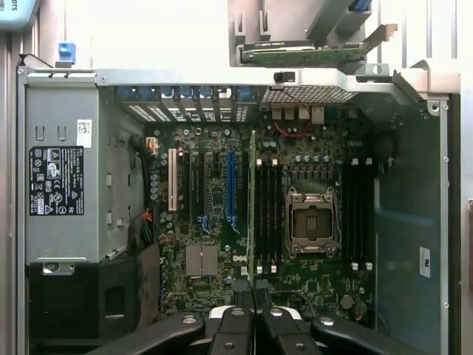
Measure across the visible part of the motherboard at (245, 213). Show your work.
True size ~ 30.9 cm
Opposite edges: (154, 214), (371, 212)
Apparent size = sqrt((371 - 154)**2 + (214 - 212)**2) = 217 px
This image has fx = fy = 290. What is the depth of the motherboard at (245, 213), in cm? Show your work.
Distance = focal length * true size / apparent size = 290 * 30.9 / 217 = 41.3 cm
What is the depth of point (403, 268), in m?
0.35
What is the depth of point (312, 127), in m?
0.42
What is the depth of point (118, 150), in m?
0.32
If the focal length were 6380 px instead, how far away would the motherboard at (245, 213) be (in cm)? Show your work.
Distance = focal length * true size / apparent size = 6380 * 30.9 / 217 = 908.5 cm
